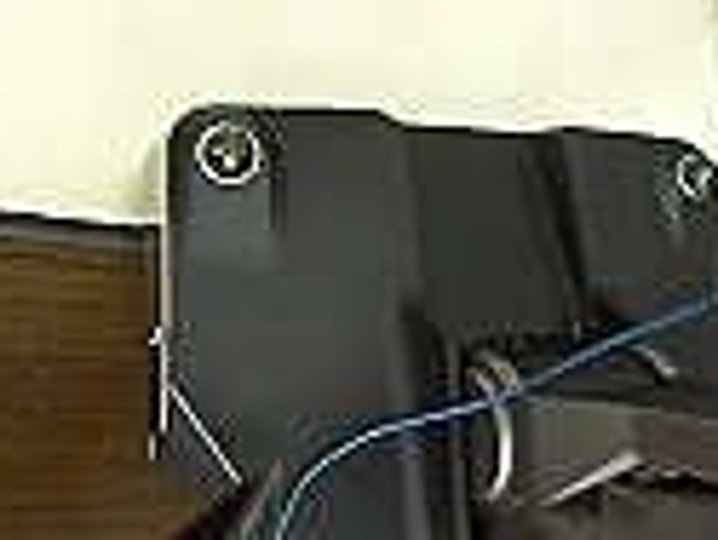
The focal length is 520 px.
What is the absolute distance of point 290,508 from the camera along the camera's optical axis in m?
0.39

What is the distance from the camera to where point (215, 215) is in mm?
440

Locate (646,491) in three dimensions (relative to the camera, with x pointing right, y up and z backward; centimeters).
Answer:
(16.1, -12.5, -29.4)

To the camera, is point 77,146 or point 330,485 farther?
point 77,146

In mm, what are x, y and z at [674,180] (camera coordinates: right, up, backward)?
(366, 103, -605)

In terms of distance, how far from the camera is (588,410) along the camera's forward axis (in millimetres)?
339

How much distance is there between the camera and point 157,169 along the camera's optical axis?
0.46m

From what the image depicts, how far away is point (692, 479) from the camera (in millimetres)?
307

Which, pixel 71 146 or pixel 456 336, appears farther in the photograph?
pixel 71 146

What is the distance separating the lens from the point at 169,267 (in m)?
0.42

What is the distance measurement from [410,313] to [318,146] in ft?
0.57

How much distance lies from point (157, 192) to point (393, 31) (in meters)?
0.54

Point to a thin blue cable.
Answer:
(600, 347)

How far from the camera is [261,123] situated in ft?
1.52

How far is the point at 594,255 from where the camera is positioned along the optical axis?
549mm

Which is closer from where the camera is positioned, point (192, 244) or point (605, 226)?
point (192, 244)

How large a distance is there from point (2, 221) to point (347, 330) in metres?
0.46

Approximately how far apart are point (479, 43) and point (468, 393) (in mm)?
662
